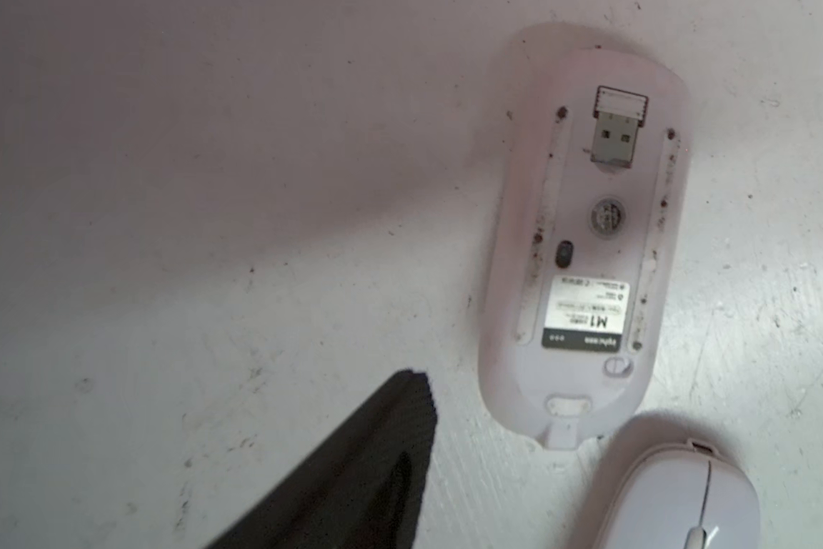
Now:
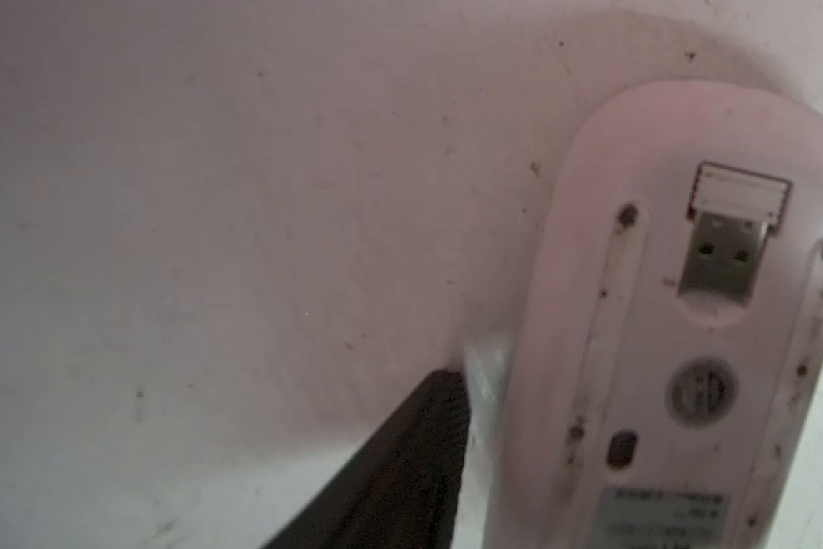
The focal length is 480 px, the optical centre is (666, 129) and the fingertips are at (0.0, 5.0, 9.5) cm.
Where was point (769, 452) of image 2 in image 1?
[649, 254]
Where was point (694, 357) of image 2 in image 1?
[602, 195]
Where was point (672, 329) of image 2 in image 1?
[589, 178]
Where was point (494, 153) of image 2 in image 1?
[485, 106]
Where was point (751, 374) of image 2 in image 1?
[635, 205]
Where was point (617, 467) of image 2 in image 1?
[562, 264]
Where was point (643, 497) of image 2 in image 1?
[578, 283]
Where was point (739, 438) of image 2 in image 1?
[631, 245]
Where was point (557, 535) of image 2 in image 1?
[528, 304]
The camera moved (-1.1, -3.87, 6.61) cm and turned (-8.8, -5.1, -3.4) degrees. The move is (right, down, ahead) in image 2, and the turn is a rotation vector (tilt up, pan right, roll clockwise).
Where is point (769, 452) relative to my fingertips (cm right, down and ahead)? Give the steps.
In image 1: (649, 254)
Lens distortion: small
Corrected for the turn = (649, 254) rotated by (8.8, 5.1, 3.4) degrees = (687, 178)
Parallax in y = 178 - 452 = -274 px
Pixels from centre = 178 - 129 = 49 px
Depth = (focal length * move down - pixels from centre * move ahead) / parallax = (480 * (-3.87) - 49 * 6.61) / (-274) = (-1857.6 - 323.89) / (-274) = -2181.49 / (-274) = 8.0 cm
Right of the camera ≈ 1.7 cm
Down from the camera ≈ 5.0 cm
From the fingertips = (right, down, depth) - fingertips = (1.7, 5.0, 8.0) - (0.0, 5.0, 9.5) = (1.7, 0.0, -1.5) cm
If I closed now, would that point be between the fingertips? yes
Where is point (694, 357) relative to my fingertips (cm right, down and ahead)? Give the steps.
In image 1: (602, 195)
Lens distortion: small
Corrected for the turn = (602, 195) rotated by (8.8, 5.1, 3.4) degrees = (644, 118)
Parallax in y = 118 - 357 = -239 px
Pixels from centre = 118 - 129 = -11 px
Depth = (focal length * move down - pixels from centre * move ahead) / parallax = (480 * (-3.87) - (-11) * 6.61) / (-239) = (-1857.6 - (-72.71)) / (-239) = -1784.89 / (-239) = 7.5 cm
Right of the camera ≈ 0.4 cm
Down from the camera ≈ 3.3 cm
From the fingertips = (right, down, depth) - fingertips = (0.4, 3.3, 7.5) - (0.0, 5.0, 9.5) = (0.4, -1.7, -2.0) cm
If I closed now, would that point be between the fingertips? no
